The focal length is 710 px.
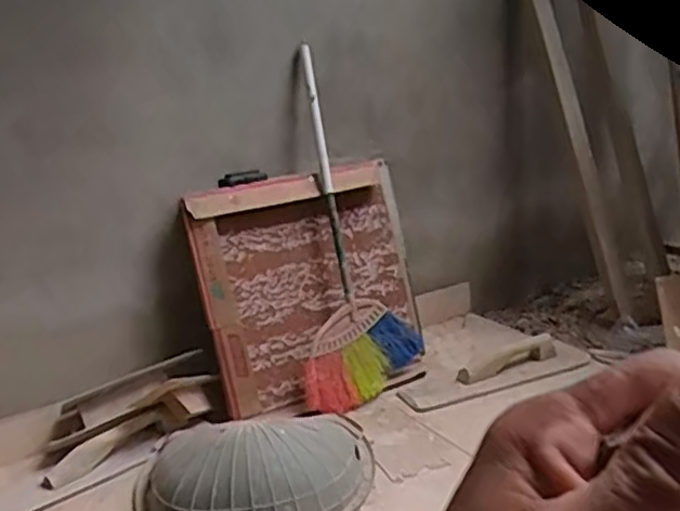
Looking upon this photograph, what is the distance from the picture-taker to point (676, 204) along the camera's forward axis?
96.14 inches

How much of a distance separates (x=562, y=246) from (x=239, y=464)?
4.759 ft

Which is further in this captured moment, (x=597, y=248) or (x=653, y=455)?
(x=597, y=248)

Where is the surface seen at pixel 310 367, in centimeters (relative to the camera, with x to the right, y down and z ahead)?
(-6.4, 24.0, 152.2)

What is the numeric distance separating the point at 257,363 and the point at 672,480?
1429 mm

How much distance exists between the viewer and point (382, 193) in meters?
1.753

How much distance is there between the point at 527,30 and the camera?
2.135m

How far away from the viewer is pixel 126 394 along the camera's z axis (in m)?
1.442

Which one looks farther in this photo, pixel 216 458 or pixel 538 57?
pixel 538 57

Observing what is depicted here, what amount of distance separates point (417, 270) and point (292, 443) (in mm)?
795

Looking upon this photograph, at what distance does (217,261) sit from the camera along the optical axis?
155.4 centimetres

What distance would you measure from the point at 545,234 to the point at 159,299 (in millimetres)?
1251

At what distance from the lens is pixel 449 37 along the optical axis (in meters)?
2.133

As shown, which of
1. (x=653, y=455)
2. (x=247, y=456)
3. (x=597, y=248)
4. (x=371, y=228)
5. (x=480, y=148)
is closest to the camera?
(x=653, y=455)

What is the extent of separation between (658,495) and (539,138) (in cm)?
216.1

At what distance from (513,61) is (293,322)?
1133mm

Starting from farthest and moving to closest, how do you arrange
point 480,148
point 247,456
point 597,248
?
1. point 480,148
2. point 597,248
3. point 247,456

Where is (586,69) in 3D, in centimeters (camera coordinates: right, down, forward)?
(69.0, -52.0, 199.3)

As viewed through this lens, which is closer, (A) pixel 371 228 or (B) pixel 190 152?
(B) pixel 190 152

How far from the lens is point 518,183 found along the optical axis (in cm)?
223.8

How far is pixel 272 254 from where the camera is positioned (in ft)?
5.393

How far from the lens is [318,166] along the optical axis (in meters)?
1.649

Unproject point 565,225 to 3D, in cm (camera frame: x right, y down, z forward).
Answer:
(71.2, -9.4, 224.6)
